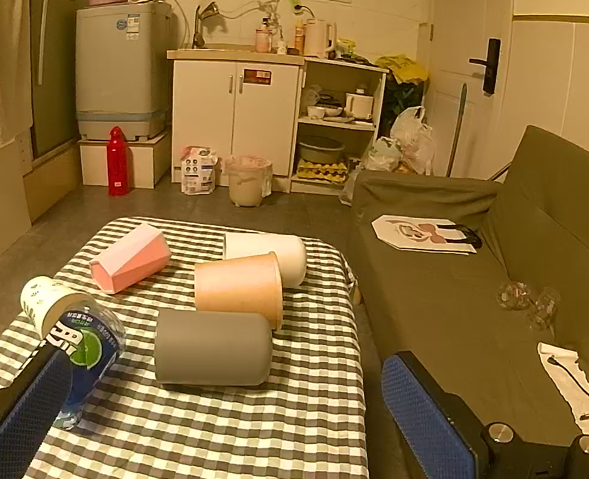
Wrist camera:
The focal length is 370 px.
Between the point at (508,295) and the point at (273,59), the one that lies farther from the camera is the point at (273,59).
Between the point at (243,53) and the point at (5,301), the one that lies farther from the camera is the point at (243,53).
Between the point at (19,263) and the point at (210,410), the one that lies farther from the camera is the point at (19,263).
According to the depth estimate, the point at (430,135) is 6.7 ft from the camera.
